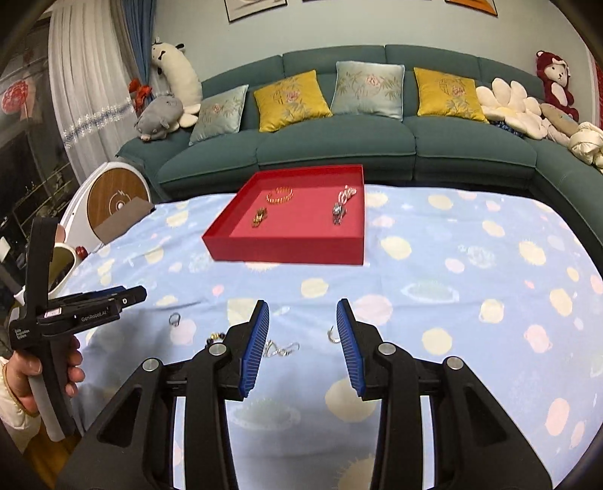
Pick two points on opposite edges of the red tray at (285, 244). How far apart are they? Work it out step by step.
Real span ~ 24.9 cm
Edges: (222, 211), (364, 215)
Span in pixels = sqrt((364 - 222)**2 + (215 - 211)**2) = 142 px
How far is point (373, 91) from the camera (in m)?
1.01
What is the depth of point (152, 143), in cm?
114.1
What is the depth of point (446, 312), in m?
0.21
